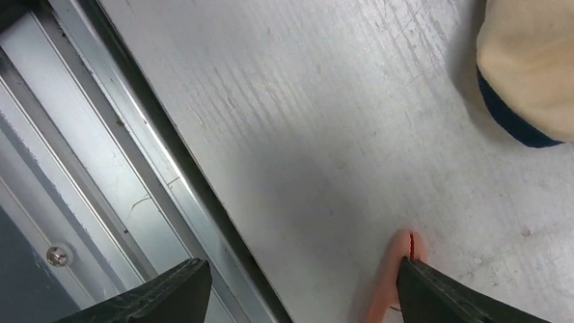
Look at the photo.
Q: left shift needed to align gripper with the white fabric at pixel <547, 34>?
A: no
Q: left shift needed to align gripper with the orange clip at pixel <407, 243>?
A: no
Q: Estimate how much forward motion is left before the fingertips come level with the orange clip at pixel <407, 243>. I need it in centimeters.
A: roughly 1.0 centimeters
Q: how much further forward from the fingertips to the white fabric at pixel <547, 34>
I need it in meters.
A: roughly 0.025 meters
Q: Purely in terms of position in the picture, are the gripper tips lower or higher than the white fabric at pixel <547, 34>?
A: lower
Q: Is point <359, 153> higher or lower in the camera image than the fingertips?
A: higher
